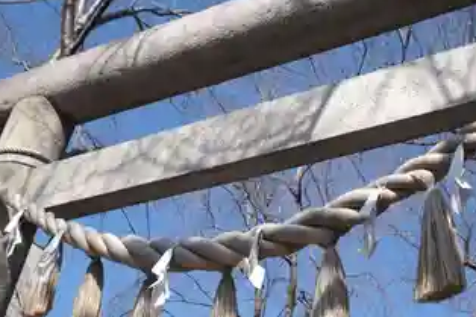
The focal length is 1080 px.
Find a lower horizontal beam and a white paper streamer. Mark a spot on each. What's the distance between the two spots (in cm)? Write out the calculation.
Lower horizontal beam: at (320, 120), depth ≈ 472.1 cm
White paper streamer: at (458, 182), depth ≈ 384.9 cm
Offset across the image ≈ 51.3 cm
Depth offset = 472.1 - 384.9 = 87.2 cm
Straight-line distance = √(offset across the image² + depth offset²) = √(51.3² + 87.2²) = 101.2 cm
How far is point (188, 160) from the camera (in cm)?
498.9
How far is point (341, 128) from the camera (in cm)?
463.4
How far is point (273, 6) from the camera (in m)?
5.111
